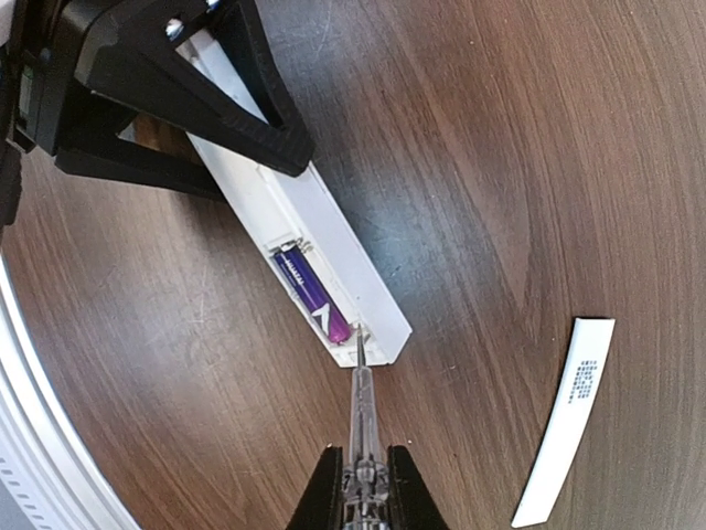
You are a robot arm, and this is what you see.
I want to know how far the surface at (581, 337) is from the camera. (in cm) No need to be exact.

17 centimeters

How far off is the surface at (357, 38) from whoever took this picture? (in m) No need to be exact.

0.15 meters

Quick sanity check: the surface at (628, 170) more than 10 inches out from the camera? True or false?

false

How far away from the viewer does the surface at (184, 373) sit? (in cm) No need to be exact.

17 centimeters

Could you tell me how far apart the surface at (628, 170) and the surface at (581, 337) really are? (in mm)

98 millimeters

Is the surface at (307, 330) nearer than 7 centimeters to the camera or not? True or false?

false

